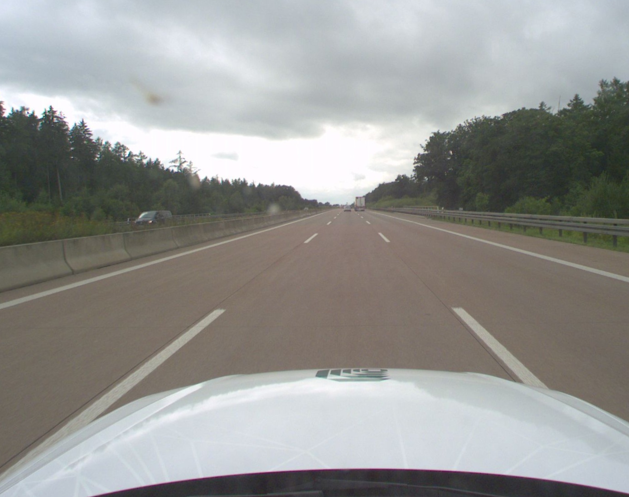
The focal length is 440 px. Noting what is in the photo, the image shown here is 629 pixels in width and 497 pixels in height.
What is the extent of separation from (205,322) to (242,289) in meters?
2.27

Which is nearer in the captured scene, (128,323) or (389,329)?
(389,329)

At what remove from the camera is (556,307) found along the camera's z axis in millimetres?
6238

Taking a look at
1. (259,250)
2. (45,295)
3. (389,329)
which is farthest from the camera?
(259,250)

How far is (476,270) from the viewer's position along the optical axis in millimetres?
9971

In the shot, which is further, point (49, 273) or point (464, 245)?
point (464, 245)

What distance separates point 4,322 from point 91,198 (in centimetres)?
8014

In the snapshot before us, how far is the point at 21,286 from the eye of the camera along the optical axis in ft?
30.3

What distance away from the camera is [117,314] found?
671 cm

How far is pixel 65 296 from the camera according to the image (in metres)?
8.15

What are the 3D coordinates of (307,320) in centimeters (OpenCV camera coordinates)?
(-7, 92, 597)

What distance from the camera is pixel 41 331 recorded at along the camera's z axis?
5.90m

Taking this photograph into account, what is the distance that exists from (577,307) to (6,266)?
33.3 feet

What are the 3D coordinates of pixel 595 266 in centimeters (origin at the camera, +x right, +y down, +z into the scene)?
(675, 42, 1013)

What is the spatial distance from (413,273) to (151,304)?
5.36m

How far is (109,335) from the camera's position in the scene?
18.6 feet

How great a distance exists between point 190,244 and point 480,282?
12.9 metres

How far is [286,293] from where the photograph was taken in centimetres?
793

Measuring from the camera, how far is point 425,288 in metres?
7.90

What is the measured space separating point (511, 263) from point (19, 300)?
1044 centimetres

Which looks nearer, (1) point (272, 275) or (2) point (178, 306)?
(2) point (178, 306)

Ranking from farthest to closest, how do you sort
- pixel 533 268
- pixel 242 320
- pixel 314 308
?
pixel 533 268 → pixel 314 308 → pixel 242 320

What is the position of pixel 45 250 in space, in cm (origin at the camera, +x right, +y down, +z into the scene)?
(-587, -1, 1018)
